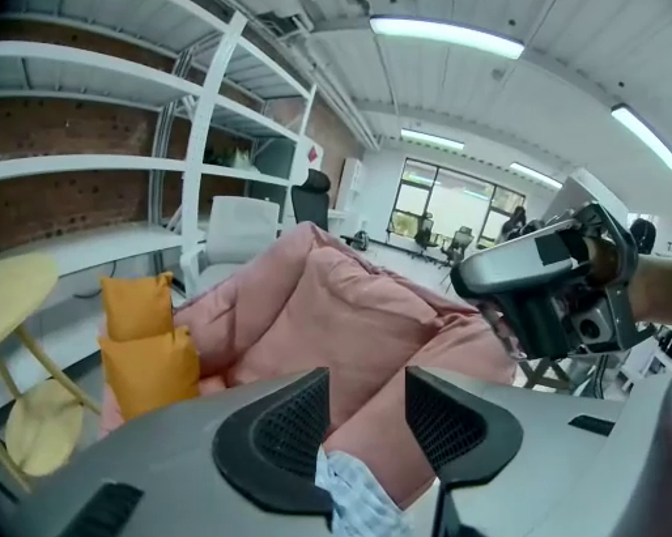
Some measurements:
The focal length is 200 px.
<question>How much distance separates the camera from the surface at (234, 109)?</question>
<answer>102.1 cm.</answer>
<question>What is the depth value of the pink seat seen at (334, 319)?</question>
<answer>39.8 cm.</answer>
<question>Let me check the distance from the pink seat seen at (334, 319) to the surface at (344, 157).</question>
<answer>469.4 cm.</answer>
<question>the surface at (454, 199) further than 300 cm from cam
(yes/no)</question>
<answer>Yes.</answer>
